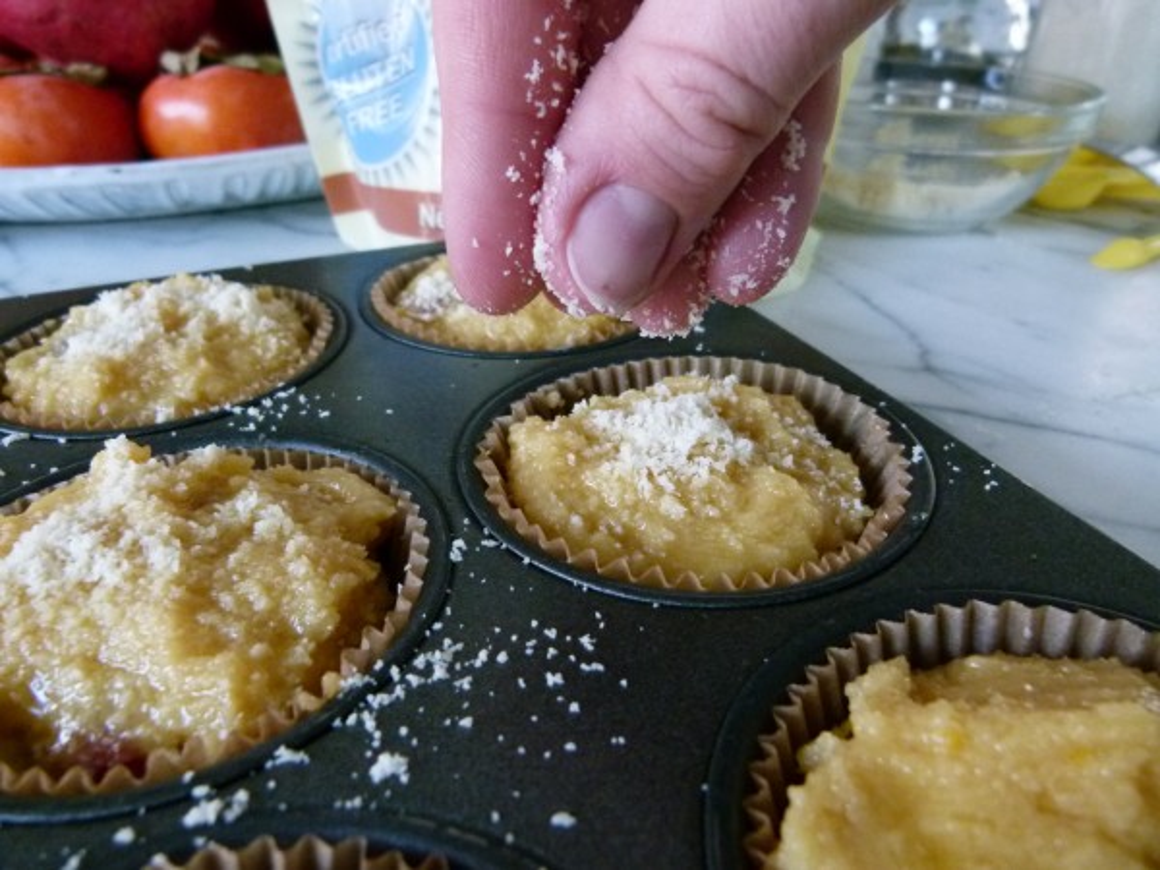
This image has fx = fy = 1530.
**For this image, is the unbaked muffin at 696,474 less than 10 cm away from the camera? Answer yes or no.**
no

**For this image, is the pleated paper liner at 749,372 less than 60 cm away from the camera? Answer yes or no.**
yes

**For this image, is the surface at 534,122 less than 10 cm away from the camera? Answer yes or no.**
no

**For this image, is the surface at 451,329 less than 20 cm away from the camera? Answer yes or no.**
no

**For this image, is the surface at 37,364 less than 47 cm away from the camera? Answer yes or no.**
yes

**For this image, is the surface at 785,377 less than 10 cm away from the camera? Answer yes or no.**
no

